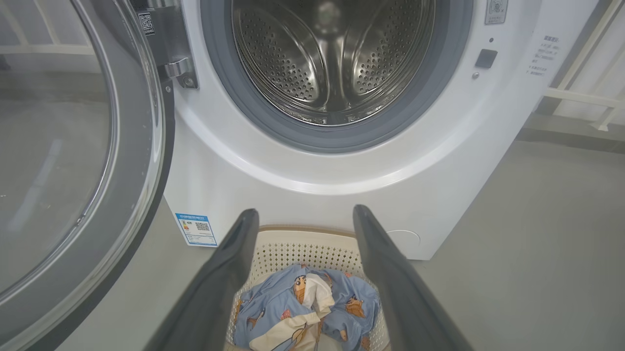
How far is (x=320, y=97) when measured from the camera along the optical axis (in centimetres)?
36.7

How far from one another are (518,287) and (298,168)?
583 millimetres

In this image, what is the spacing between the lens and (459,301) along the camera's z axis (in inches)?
19.91

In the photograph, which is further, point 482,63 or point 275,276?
point 275,276

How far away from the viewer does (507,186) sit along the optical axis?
84.1cm

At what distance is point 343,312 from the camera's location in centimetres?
42.3

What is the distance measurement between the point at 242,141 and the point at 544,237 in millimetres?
857

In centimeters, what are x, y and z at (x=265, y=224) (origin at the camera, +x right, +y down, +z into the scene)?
(-9.1, 10.8, 48.2)

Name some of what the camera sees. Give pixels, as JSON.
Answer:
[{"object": "washing machine door", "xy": [141, 146]}]

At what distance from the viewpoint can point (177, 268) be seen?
51.7 centimetres

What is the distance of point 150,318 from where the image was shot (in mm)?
438

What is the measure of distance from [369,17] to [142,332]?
62.2 cm

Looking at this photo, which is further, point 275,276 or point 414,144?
point 275,276

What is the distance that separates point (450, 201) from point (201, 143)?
1.431 ft

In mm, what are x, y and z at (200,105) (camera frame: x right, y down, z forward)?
(-159, -94, 345)

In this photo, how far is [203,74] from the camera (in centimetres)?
31.9

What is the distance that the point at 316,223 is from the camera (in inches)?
18.88

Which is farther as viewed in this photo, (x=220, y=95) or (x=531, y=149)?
(x=531, y=149)
